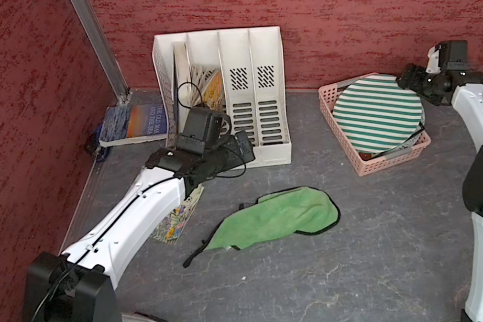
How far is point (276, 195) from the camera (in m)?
0.98
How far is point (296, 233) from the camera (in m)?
0.92
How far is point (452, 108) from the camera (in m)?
0.79
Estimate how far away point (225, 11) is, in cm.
104.0
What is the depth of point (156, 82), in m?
0.96
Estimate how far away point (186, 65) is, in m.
0.95
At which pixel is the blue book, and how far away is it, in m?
(116, 119), 1.134 m
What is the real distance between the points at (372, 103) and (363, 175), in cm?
22.9
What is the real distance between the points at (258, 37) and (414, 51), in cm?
48.1
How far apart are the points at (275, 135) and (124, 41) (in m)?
0.53
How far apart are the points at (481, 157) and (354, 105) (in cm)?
52.5
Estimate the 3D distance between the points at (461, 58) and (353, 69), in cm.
41.3
